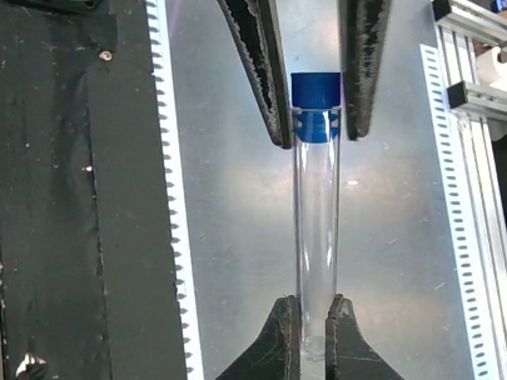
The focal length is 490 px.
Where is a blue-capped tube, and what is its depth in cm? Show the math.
Position in the image: (316, 90)
Edge pixels: (296, 216), (337, 216)
Size in pixels = 337 − 296 = 41 px
Physical size ≈ 1.1 cm
Distance from the camera = focal length × physical size ÷ size in pixels = 490 × 1.1 ÷ 41 = 13.1 cm
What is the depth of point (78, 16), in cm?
35.9
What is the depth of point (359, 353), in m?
0.099
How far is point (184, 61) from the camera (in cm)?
41.0
